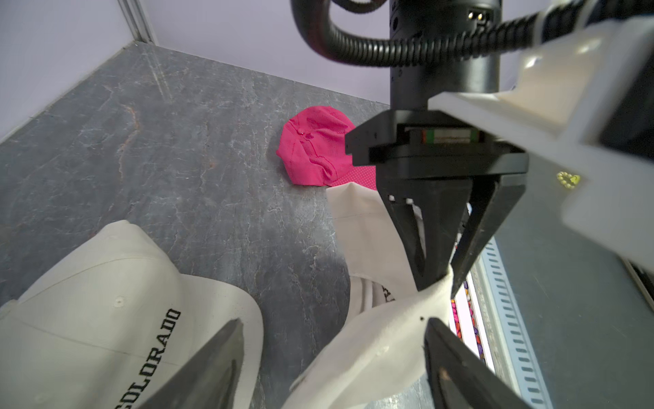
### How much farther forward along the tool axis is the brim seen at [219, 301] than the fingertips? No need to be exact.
Estimated 15 cm.

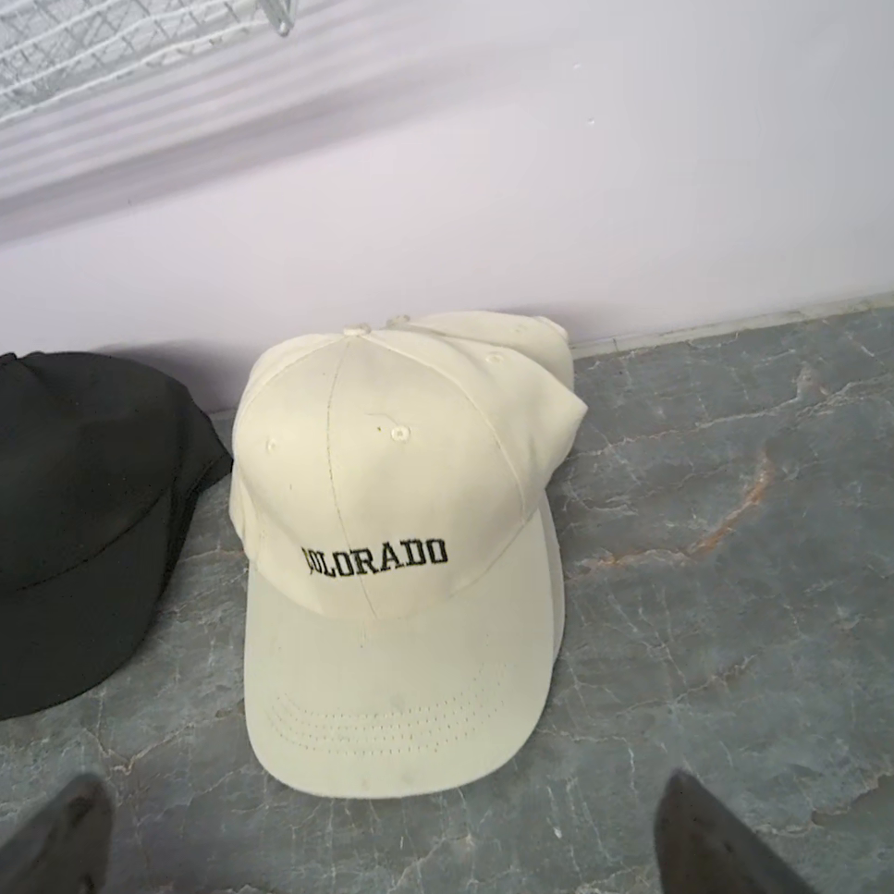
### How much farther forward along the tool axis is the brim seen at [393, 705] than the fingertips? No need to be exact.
Estimated 16 cm.

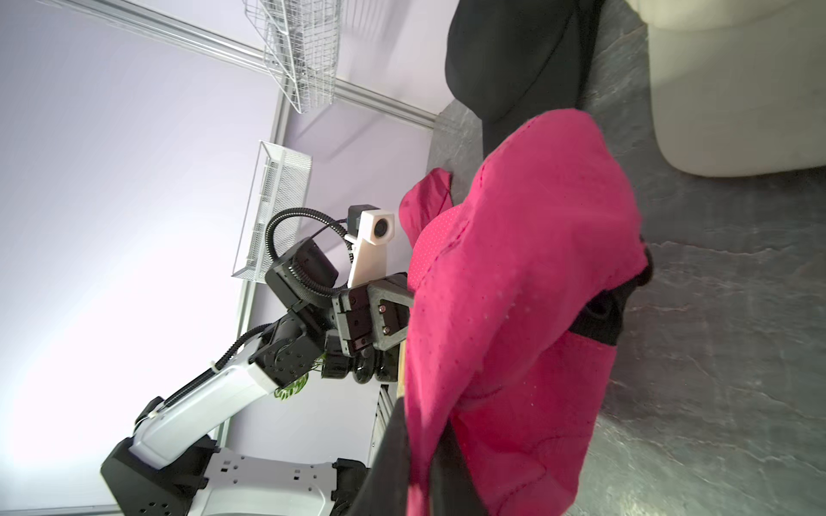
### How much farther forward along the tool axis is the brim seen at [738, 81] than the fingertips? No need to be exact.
Estimated 14 cm.

